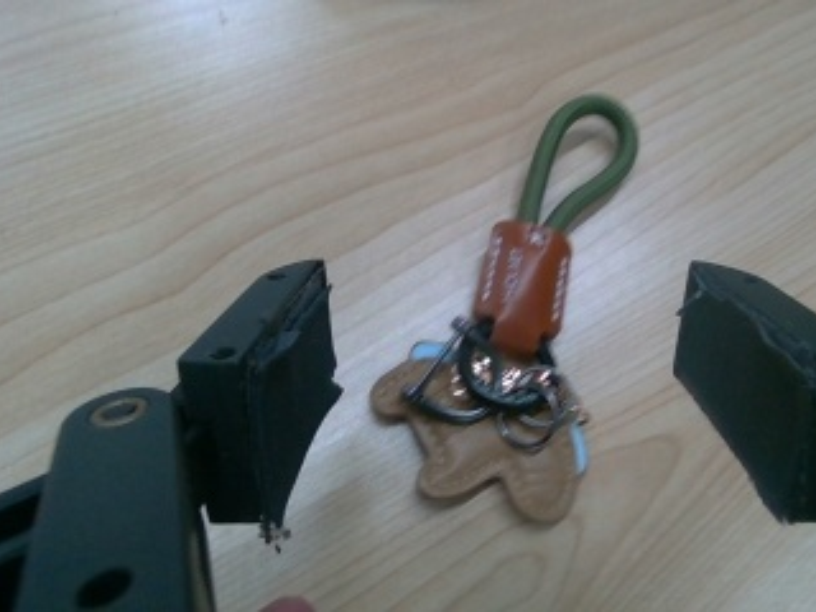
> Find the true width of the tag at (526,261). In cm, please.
2.4 centimeters
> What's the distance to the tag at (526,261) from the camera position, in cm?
16.1 centimeters
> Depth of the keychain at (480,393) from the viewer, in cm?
14.2 centimeters
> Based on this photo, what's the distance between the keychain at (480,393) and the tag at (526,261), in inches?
1.7 inches
